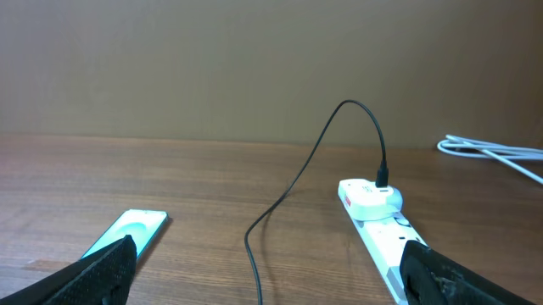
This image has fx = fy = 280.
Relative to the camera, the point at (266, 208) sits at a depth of 41.5cm.
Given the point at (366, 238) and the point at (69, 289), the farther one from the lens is the point at (366, 238).
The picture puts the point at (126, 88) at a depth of 62.1cm.
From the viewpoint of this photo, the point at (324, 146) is 61.5cm away.
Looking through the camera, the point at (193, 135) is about 65.8cm away.
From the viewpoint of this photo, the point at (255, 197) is 44.3cm away.
